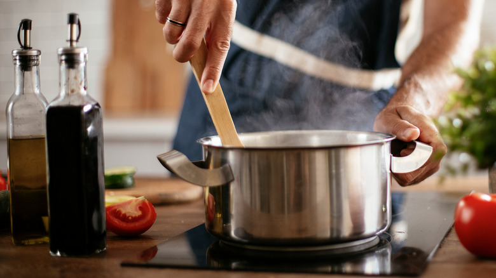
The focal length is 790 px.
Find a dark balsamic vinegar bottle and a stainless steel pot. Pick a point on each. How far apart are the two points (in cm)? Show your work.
Dark balsamic vinegar bottle: pixel (75, 158), depth: about 84.3 cm
Stainless steel pot: pixel (297, 185), depth: about 82.4 cm
Gap in the image plane: about 23.7 cm
Depth gap = 84.3 - 82.4 = 1.9 cm
Total distance = sqrt(gap in the image plane^2 + depth gap^2) = sqrt(23.7^2 + 1.9^2) = 23.8 cm
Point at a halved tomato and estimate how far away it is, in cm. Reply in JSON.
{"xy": [130, 216], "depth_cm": 98.6}
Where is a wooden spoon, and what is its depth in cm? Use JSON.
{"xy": [216, 103], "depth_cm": 94.2}
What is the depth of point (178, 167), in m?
0.85
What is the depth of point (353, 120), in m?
1.43
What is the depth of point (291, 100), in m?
1.48
